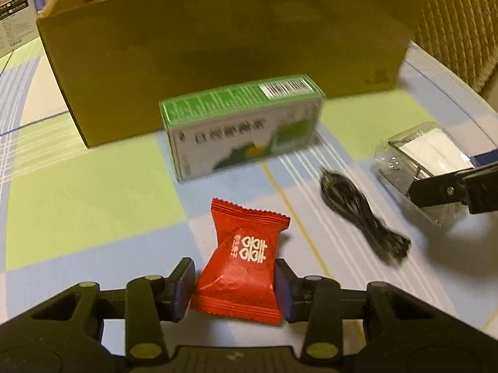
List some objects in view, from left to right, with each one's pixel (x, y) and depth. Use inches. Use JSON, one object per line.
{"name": "green and white box", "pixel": [209, 131], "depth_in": 7.6}
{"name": "black cable bundle", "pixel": [338, 192], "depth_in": 8.1}

